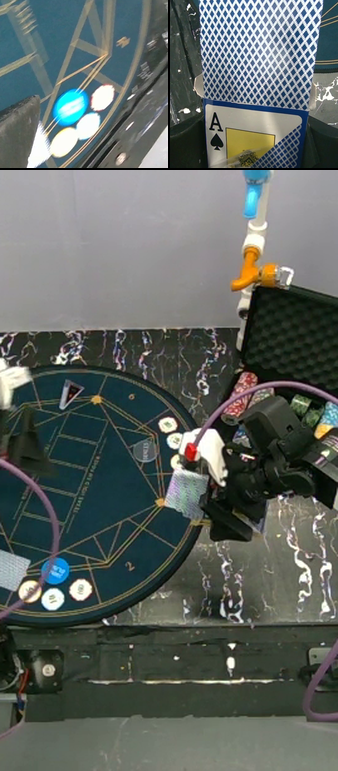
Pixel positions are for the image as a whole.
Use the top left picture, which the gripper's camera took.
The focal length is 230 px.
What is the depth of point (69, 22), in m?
0.306
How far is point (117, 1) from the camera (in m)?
0.348
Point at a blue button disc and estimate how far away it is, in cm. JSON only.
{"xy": [70, 106], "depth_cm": 33.5}
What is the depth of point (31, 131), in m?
0.134
